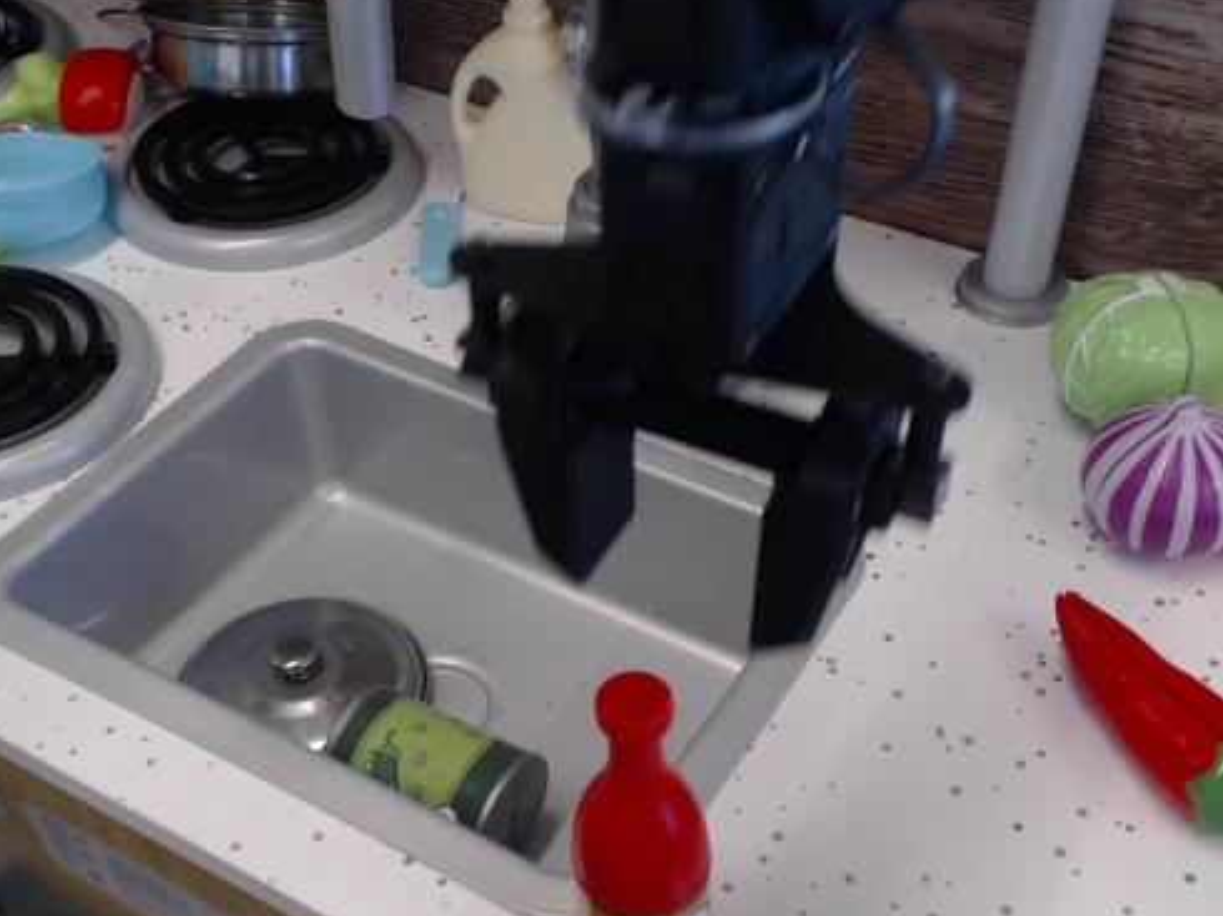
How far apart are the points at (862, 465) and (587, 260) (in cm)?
6.7
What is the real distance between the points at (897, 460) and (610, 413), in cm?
5.8
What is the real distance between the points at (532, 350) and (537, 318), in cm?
0.7
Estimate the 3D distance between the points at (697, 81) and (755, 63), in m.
0.009
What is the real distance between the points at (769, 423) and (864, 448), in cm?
2.1
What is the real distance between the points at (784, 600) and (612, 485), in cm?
5.5
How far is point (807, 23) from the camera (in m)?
0.222
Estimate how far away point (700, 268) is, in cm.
25.5
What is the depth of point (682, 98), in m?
0.235
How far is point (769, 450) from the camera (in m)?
0.282
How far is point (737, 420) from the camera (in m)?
0.283
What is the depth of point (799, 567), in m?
0.284
